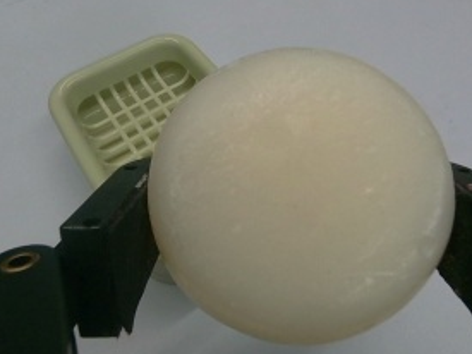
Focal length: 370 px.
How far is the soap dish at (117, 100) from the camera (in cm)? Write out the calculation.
Real size ≈ 8.4 cm
Edges: (66, 140), (205, 55)
Size in pixels = sqrt((205 - 66)^2 + (140 - 55)^2) = 163 px
Distance from the camera = focal length * real size / size in pixels = 370 * 8.4 / 163 = 19.1 cm
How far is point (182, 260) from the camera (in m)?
0.071
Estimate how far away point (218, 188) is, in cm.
7.2
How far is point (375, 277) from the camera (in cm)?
6.6
